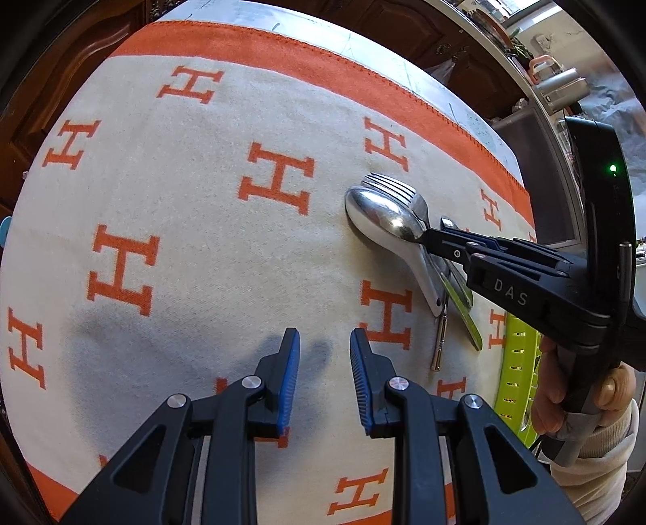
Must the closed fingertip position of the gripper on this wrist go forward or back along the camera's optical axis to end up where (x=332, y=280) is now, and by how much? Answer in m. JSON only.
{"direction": "forward", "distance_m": 0.023}

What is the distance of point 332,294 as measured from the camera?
0.153 m

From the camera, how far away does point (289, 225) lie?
148 millimetres

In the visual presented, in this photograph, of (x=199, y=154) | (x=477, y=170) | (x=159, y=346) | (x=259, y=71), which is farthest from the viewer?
(x=477, y=170)

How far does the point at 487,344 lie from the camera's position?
0.709 feet

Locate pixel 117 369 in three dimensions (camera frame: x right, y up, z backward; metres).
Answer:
(-0.114, -0.054, -0.096)

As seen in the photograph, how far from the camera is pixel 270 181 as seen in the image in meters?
0.147

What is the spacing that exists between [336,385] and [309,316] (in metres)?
0.048

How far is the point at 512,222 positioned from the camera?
279mm

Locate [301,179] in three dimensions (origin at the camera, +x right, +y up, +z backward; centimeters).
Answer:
(-1.3, 6.2, -15.5)

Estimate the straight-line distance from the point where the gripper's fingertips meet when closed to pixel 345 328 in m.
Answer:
0.028

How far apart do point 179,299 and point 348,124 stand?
179mm

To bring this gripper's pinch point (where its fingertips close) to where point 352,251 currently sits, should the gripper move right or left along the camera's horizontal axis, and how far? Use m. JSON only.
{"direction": "right", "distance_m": 0.021}

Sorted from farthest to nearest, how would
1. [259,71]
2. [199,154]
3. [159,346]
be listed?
[259,71] → [199,154] → [159,346]

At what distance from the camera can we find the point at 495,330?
0.738 feet

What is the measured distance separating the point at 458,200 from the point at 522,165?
73.8 centimetres

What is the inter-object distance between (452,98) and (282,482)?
1.668 feet

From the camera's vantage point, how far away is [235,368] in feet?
0.409

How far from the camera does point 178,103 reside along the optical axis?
0.413ft

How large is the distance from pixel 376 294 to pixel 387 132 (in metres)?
0.148

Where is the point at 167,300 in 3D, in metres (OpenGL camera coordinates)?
(-0.083, -0.014, -0.115)

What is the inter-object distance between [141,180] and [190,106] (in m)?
0.066

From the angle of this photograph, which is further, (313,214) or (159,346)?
(313,214)

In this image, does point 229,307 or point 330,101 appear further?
point 330,101

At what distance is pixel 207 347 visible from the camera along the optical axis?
0.394 feet

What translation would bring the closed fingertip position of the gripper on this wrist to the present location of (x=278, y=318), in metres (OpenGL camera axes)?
(-0.024, 0.009, -0.007)

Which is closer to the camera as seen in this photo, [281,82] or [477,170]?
[281,82]
